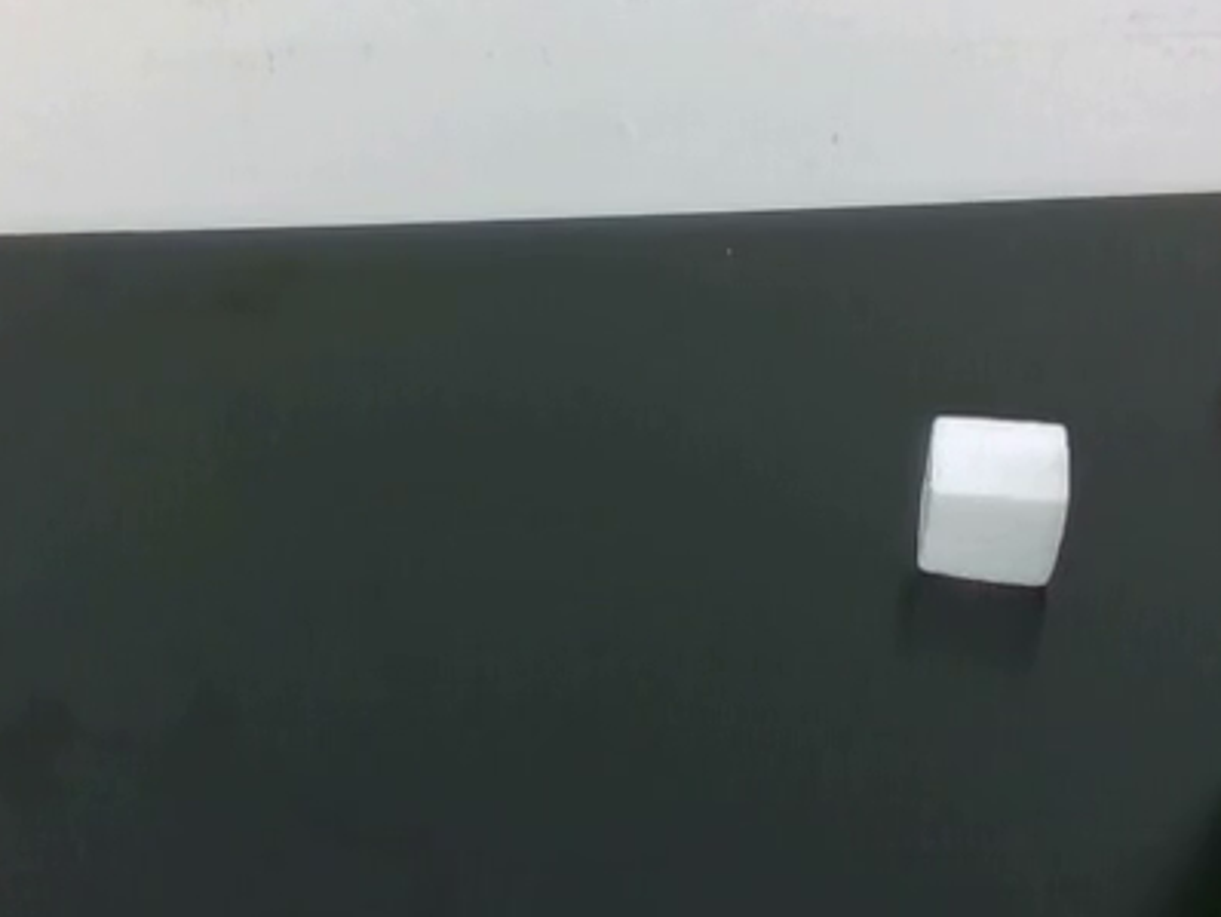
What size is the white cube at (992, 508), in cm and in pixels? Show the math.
Physical span ≈ 4.3 cm
Edges: (981, 586), (1005, 422)
Span in pixels = √((1005 - 981)² + (586 - 422)²) = 166 px
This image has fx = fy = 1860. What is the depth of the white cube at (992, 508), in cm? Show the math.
Distance = focal length × physical span / span in pixels = 1860 × 4.3 / 166 = 48.2 cm
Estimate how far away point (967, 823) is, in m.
0.405
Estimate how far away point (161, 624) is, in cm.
45.6
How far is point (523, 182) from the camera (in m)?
0.616
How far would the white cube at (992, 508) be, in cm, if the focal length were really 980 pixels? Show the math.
Distance = focal length × physical span / span in pixels = 980 × 4.3 / 166 = 25.4 cm
